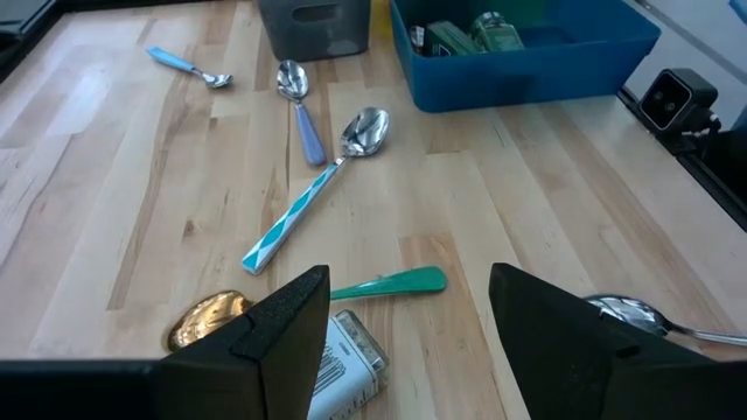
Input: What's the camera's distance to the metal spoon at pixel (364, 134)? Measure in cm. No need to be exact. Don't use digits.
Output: thirty-six centimetres
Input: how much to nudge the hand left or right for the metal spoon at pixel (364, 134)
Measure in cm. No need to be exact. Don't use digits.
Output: left by two centimetres
